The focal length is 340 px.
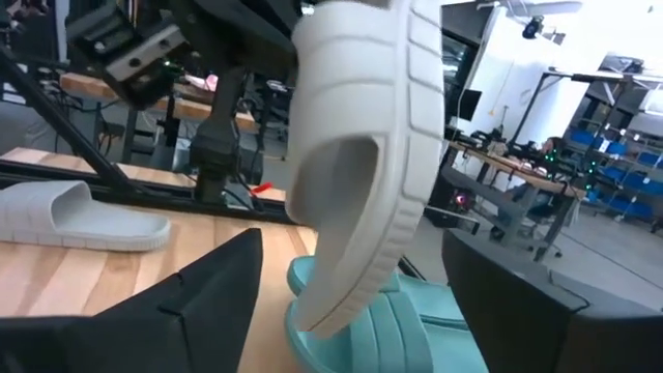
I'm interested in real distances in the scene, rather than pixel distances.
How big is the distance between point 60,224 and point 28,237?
36mm

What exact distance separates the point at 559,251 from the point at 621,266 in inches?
29.14

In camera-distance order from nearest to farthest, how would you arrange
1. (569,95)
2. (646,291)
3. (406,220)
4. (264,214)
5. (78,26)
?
1. (406,220)
2. (78,26)
3. (264,214)
4. (646,291)
5. (569,95)

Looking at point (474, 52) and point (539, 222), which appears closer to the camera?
point (539, 222)

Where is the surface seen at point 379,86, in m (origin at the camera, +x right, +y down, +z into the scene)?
(0.018, -0.035, 0.124)

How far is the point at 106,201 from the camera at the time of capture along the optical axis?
1.882 ft

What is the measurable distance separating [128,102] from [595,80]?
469.1cm

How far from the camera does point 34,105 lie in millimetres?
495

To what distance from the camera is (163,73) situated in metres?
0.206

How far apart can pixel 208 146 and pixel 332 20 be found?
0.490 meters

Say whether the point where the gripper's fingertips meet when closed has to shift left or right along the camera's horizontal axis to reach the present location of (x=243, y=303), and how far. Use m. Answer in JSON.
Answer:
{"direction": "left", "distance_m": 0.033}

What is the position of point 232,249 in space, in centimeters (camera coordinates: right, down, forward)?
(-2.6, 1.8, 9.0)

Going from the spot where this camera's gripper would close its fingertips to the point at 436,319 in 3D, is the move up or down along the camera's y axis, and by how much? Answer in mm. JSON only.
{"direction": "down", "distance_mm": 147}

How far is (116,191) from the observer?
0.577m

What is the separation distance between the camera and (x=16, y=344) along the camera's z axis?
3.5cm

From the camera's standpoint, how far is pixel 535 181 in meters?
3.018

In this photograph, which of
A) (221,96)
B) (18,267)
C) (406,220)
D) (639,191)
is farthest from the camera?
(639,191)

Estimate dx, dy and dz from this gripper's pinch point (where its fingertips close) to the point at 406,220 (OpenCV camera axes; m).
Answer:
(0.017, -0.005, 0.012)

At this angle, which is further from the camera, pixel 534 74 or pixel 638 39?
pixel 534 74

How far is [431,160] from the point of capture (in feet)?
0.397

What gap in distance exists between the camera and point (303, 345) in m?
0.317

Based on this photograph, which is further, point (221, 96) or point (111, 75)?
point (221, 96)

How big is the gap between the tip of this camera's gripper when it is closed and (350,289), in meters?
0.033

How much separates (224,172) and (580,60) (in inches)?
216.33

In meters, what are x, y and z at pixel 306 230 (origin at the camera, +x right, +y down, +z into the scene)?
(-0.049, 0.098, 0.701)

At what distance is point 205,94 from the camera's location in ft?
5.569

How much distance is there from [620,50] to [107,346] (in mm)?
5828
